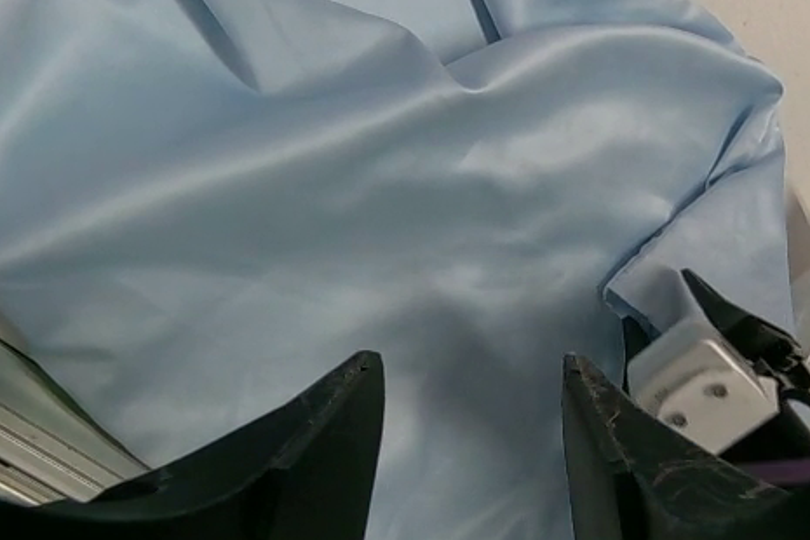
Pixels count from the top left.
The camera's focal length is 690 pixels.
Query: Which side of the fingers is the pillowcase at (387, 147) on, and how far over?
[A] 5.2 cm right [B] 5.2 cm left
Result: [B]
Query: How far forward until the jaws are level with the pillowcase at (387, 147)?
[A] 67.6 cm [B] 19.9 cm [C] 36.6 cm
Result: [B]
